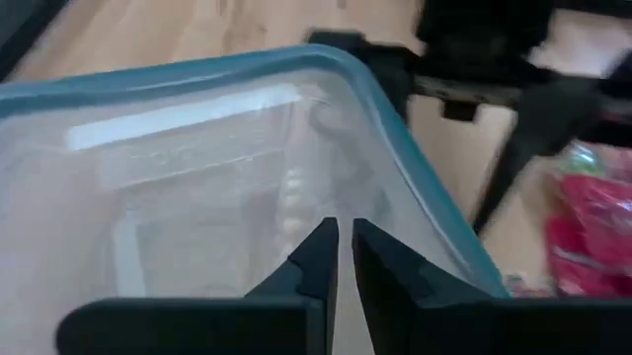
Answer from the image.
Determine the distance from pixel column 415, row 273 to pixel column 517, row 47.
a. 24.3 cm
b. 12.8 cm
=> b
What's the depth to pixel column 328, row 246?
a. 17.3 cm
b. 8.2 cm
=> b
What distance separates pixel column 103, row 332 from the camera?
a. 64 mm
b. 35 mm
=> b
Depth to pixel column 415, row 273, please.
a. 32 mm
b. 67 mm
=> b
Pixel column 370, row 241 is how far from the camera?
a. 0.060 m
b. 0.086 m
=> b
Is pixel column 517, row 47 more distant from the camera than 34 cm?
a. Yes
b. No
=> b
